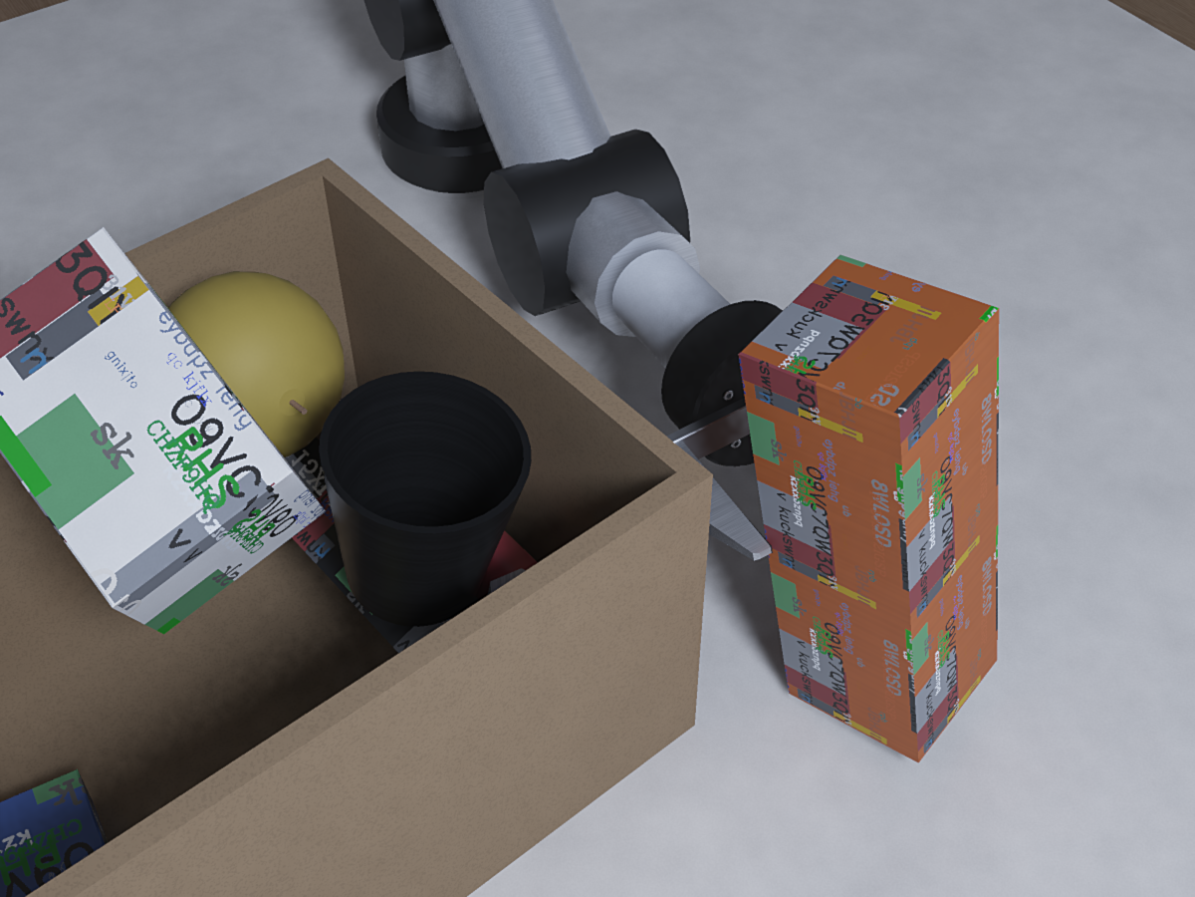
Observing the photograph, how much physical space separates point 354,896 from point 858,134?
62.9 cm

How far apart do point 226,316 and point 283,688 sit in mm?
184

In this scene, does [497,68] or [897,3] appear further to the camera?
[897,3]

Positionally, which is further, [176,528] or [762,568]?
[762,568]

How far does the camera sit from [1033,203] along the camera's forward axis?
961mm

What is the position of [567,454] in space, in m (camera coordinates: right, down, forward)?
(-0.013, 0.003, 0.647)

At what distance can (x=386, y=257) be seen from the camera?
694mm

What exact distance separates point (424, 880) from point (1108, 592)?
0.36 meters

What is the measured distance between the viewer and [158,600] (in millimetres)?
564

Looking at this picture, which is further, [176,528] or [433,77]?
[433,77]

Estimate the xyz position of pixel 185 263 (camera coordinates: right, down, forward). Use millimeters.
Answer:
(-182, -82, 683)

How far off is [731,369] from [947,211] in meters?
0.34

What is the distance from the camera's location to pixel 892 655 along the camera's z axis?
63.0 centimetres

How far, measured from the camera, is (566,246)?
2.569ft

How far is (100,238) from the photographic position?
0.57m

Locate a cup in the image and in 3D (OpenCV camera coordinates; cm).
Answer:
(421, 478), at (-7.2, 1.3, 63.7)

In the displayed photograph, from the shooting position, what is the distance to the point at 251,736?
0.70 m

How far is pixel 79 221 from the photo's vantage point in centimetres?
95.5
